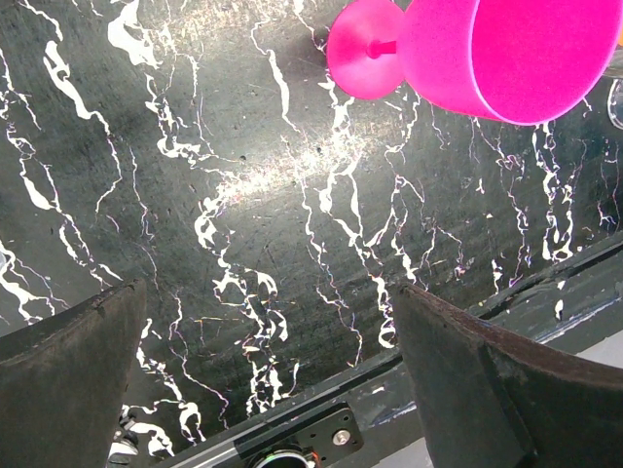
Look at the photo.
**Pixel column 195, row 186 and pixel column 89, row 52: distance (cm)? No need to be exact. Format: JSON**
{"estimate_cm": 12}

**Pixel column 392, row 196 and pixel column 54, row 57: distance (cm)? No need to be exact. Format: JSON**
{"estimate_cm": 29}

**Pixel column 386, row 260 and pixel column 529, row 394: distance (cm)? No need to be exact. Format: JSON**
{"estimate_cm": 34}

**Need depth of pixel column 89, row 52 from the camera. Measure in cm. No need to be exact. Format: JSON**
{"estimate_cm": 27}

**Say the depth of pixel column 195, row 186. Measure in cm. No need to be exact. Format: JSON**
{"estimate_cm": 33}

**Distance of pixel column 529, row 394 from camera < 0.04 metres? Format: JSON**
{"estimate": false}

